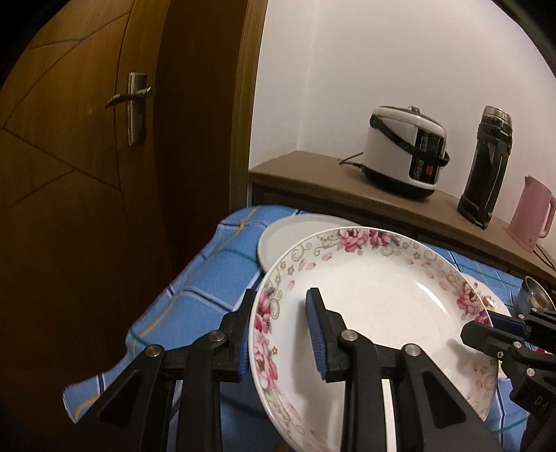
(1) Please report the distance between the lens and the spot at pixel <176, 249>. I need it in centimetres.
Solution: 52.3 cm
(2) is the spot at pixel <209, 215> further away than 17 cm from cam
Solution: yes
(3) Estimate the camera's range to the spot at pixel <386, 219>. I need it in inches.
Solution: 15.4 in
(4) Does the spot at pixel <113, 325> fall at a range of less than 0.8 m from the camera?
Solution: yes
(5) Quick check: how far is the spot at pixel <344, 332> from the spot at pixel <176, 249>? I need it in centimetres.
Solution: 53.8 cm
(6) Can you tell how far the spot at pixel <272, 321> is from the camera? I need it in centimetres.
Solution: 11.0 cm
